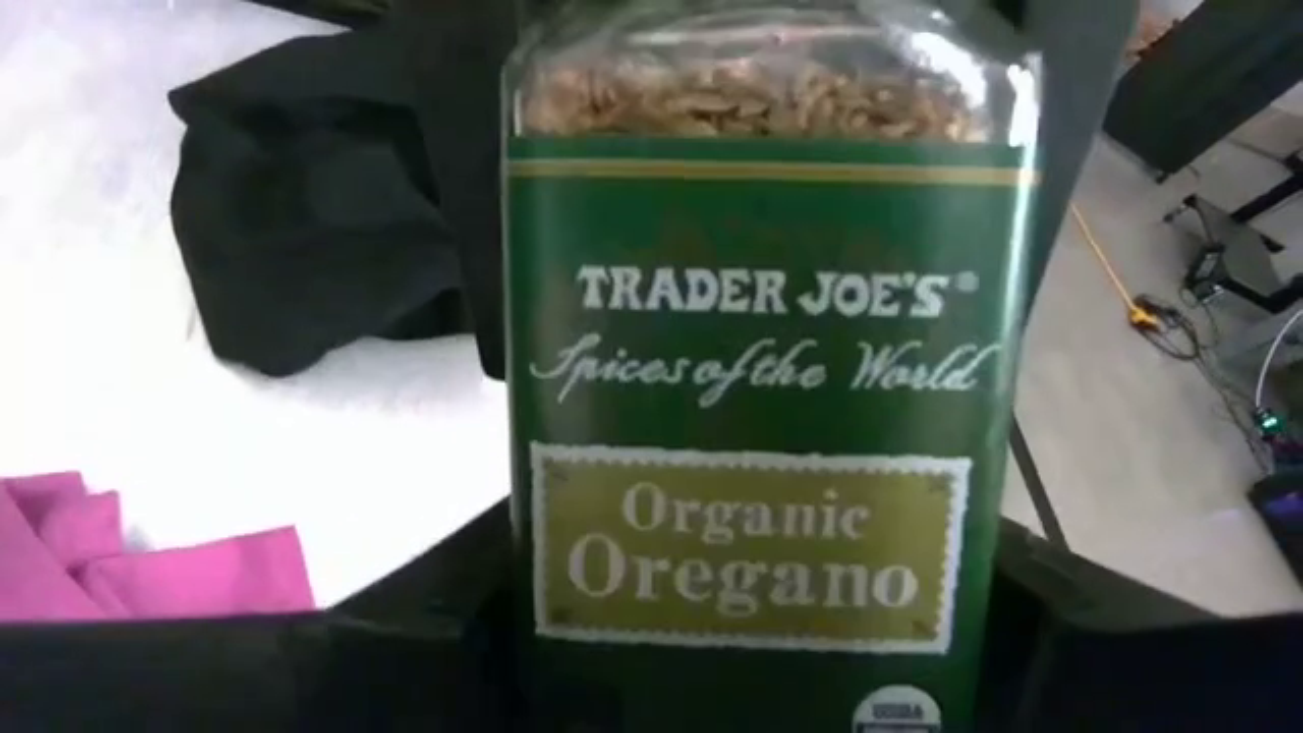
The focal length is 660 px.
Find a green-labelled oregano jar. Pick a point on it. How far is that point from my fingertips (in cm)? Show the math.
Where the fingertips would meet: pixel (727, 481), depth ~ 10.9 cm
Green-labelled oregano jar: pixel (744, 408), depth ~ 5.9 cm
Ahead = object depth - fingertip depth = 5.9 - 10.9 = -5.0 cm
Right of the fingertips ~ -0.3 cm
Down from the fingertips ~ -1.5 cm
Distance = sqrt(ahead**2 + right**2 + down**2) = sqrt((-5.0)**2 + (-0.3)**2 + (-1.5)**2) = 5.2 cm
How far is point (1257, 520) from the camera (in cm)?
214.2
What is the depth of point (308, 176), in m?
0.316
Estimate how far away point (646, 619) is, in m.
0.061
